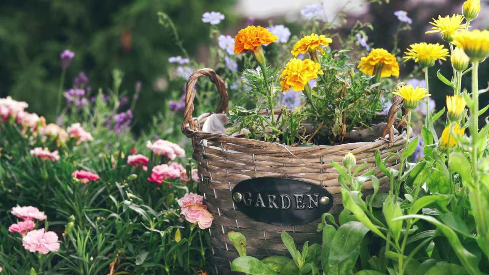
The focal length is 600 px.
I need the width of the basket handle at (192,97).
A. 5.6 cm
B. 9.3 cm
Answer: A. 5.6 cm
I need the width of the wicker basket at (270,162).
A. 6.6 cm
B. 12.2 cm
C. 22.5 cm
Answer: C. 22.5 cm
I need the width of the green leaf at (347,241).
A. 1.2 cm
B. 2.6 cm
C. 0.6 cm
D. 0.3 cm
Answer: B. 2.6 cm
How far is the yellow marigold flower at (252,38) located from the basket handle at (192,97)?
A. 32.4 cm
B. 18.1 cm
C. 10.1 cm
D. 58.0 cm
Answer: C. 10.1 cm
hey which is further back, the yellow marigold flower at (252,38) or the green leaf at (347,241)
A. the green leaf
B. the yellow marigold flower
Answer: B. the yellow marigold flower
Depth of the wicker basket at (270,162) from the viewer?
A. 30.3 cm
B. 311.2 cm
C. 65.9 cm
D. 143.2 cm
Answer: C. 65.9 cm
